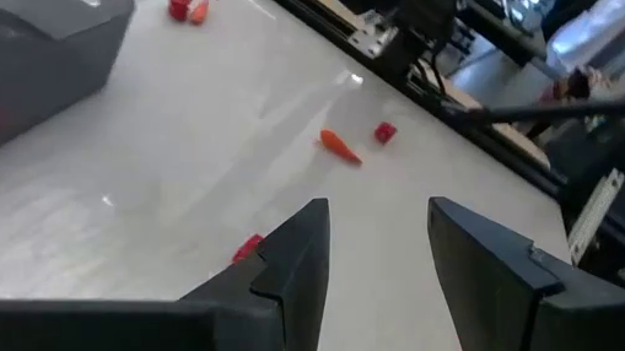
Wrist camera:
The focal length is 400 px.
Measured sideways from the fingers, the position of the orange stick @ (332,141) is 2 centimeters left.
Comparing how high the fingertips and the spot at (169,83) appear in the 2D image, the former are lower.
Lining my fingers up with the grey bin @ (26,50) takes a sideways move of 20 centimeters left.
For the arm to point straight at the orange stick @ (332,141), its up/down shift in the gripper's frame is 9 centimeters down.
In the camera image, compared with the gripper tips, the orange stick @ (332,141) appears higher.
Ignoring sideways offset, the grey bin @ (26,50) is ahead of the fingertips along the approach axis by 15 centimeters.
